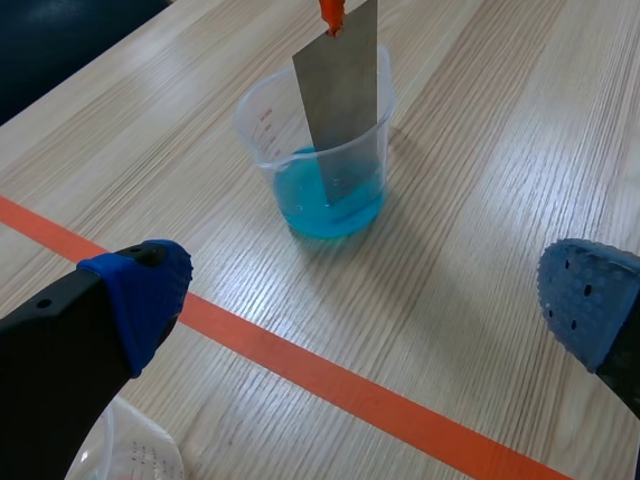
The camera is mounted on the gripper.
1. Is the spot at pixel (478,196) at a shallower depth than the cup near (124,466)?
no
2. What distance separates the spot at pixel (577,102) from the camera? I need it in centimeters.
Roughly 34 centimeters.
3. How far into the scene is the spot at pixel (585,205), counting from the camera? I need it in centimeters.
The spot at pixel (585,205) sits about 28 centimeters away.
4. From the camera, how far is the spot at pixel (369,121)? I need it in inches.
It's about 11 inches away.
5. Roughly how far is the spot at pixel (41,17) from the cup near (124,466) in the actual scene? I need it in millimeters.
I'd say 609 millimeters.
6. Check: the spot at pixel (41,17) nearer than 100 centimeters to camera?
yes
